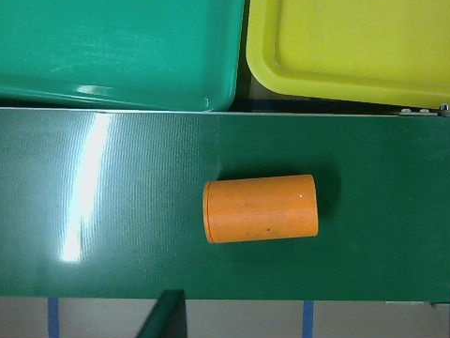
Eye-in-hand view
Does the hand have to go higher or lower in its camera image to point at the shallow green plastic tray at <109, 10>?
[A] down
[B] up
B
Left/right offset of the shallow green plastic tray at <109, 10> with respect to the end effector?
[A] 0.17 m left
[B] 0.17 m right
A
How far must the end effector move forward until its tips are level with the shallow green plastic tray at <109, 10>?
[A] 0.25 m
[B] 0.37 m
A
